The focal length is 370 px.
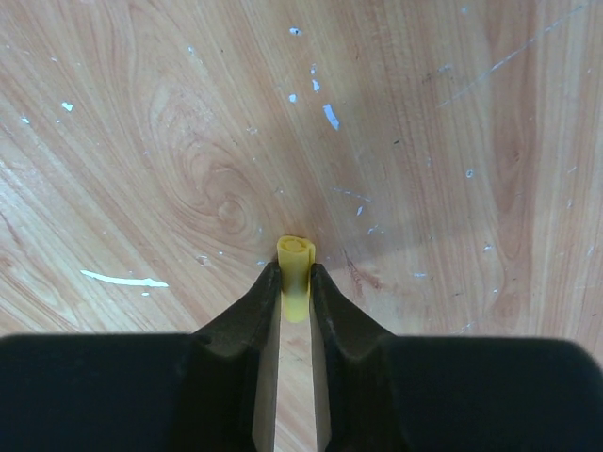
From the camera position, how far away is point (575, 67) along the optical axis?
106 mm

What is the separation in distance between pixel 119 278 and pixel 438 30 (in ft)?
0.475

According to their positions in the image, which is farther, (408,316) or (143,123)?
(408,316)

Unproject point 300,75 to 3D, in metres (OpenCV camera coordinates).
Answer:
(0.000, -0.042, 0.105)

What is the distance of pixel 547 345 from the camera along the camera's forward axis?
0.109ft

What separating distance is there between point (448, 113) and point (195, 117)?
78 mm

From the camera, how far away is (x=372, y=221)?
0.139m

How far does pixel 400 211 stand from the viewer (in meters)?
0.136

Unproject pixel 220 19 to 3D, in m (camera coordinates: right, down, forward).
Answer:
(-0.020, -0.053, 0.095)

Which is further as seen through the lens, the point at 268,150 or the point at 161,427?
the point at 268,150

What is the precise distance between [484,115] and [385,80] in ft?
0.115

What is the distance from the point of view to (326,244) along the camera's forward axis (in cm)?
14.4

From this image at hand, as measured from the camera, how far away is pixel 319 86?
0.107m

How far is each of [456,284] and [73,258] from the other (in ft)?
0.528

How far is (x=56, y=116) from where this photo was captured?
4.27 inches

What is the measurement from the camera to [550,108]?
114 millimetres

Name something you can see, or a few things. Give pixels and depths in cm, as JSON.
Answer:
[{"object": "yellow cap", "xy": [294, 255], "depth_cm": 13.8}]

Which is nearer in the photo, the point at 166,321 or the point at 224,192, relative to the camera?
the point at 224,192
